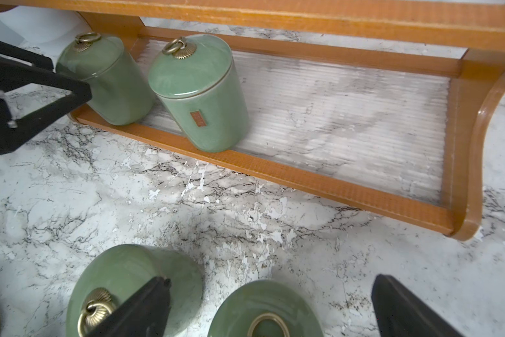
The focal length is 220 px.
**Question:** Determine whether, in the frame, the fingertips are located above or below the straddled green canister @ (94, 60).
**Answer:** Below.

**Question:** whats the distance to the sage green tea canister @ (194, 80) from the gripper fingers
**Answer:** 15.9cm.

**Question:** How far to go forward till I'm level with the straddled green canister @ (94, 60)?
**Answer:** 18.1cm.

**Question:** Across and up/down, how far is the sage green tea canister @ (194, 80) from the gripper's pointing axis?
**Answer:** Left: 6.5cm; up: 6.7cm.

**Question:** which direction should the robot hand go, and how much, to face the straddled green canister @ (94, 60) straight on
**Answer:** Left: 18.2cm; up: 7.9cm.

